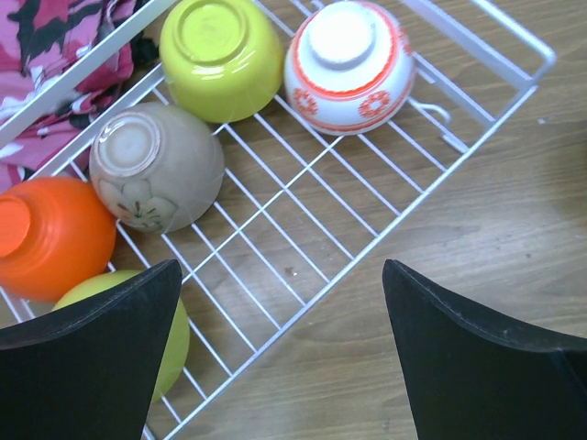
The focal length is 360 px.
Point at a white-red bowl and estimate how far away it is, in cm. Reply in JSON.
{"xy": [348, 69], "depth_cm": 26.4}
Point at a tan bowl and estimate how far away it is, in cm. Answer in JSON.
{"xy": [155, 165], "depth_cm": 26.0}
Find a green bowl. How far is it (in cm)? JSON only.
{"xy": [220, 56], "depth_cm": 27.7}
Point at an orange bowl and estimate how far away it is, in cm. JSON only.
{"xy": [50, 234], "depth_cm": 27.1}
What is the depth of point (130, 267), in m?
0.354
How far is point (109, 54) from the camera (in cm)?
29.4
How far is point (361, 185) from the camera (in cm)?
34.5
